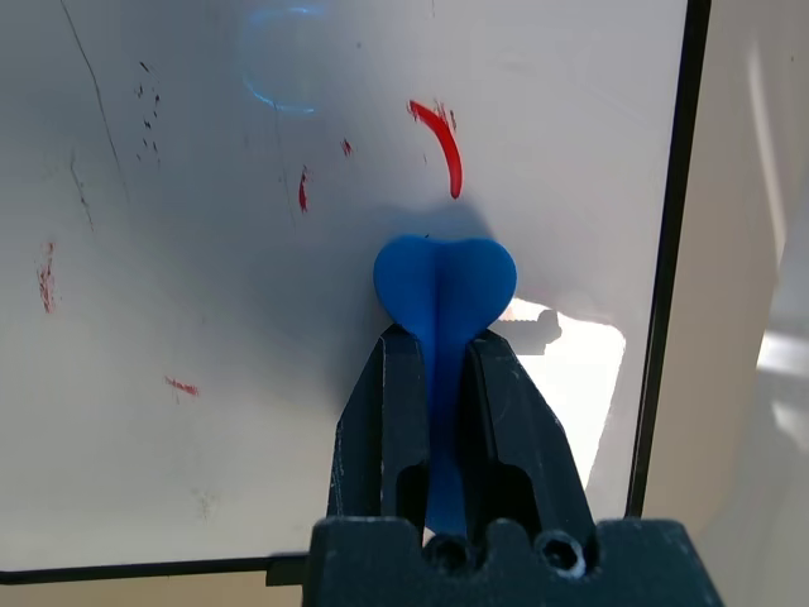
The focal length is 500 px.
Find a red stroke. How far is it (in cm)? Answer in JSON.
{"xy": [46, 277], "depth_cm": 11.7}
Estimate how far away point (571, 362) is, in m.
0.138
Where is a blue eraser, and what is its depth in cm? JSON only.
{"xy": [445, 290], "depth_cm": 10.9}
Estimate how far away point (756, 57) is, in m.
0.113
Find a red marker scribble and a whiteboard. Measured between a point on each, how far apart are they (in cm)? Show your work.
Red marker scribble: at (427, 116), depth ~ 11.0 cm
Whiteboard: at (192, 319), depth ~ 12.1 cm
Difference in the image plane ~ 7.3 cm
Depth difference = 12.1 - 11.0 = 1.1 cm
Distance = sqrt(difference in the image plane**2 + depth difference**2) = sqrt(7.3**2 + 1.1**2) = 7.4 cm
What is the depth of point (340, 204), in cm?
11.5
